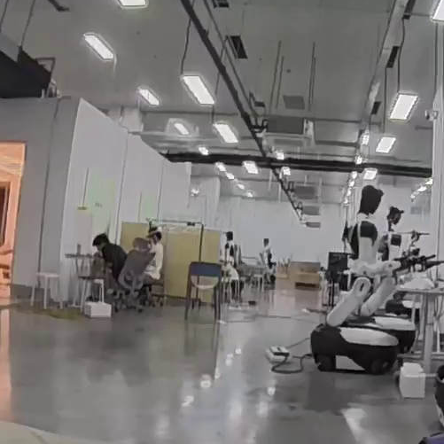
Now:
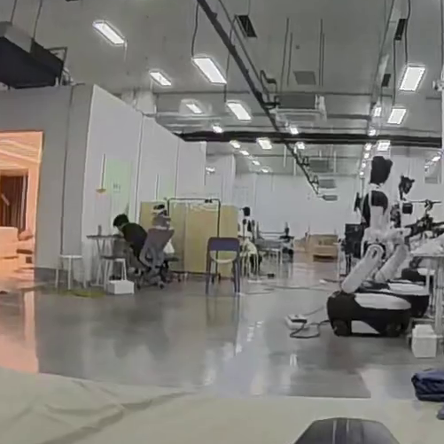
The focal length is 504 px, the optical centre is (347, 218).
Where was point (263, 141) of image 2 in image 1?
[249, 165]
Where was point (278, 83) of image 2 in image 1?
[267, 107]
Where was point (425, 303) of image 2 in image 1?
[412, 338]
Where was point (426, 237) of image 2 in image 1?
[415, 271]
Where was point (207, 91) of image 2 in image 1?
[195, 112]
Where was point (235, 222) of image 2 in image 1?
[217, 246]
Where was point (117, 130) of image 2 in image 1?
[101, 146]
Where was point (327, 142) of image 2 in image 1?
[313, 168]
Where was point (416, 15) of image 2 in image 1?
[409, 43]
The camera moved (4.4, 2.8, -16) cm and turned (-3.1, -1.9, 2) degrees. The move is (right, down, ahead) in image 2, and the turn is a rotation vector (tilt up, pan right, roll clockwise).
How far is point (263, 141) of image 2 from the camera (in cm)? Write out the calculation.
Match in image 1: (249, 165)
Lens distortion: small
Corrected for the turn = (249, 165) rotated by (3.1, 1.9, -2) degrees = (263, 141)
Disparity in x = 263 - 263 = 0 px, too small to triangulate
Estimated depth ≈ 822.8 cm
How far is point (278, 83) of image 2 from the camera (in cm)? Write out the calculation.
Match in image 1: (267, 107)
Lens distortion: small
Corrected for the turn = (267, 107) rotated by (3.1, 1.9, -2) degrees = (279, 81)
Disparity in y = 81 - 83 = -2 px, too small to triangulate
Estimated depth ≈ 907.1 cm
